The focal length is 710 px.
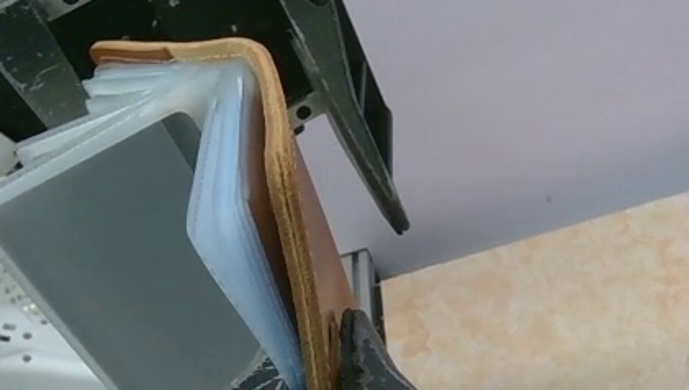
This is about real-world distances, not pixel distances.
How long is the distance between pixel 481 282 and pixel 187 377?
0.578 m

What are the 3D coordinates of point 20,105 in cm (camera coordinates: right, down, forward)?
(-15.5, -4.2, 34.0)

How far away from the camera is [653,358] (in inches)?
22.34

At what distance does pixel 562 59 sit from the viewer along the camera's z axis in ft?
2.282

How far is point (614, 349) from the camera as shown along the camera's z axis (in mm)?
589

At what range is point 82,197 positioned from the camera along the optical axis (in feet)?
0.494

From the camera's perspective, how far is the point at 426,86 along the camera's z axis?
0.713 m

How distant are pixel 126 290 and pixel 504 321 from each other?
0.545 metres

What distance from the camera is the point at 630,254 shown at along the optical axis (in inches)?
26.44

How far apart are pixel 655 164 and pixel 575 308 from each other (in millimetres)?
217

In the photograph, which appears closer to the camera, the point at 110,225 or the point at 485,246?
the point at 110,225

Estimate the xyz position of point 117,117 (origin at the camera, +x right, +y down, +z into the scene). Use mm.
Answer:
(-48, -16, 152)

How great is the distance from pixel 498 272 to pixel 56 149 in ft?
1.992

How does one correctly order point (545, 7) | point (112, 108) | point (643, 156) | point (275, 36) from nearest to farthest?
point (112, 108), point (275, 36), point (545, 7), point (643, 156)

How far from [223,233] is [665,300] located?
0.599 meters

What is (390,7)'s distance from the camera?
67.1 cm

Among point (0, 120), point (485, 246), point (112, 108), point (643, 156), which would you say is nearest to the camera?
point (112, 108)

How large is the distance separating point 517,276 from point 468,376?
0.129 metres

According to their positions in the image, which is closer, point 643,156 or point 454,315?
point 454,315

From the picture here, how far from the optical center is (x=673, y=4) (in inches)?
26.20

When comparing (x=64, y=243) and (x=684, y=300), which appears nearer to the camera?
(x=64, y=243)

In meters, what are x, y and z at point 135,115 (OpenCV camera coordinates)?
(-0.044, -0.016, 0.149)

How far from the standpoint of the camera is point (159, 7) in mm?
243
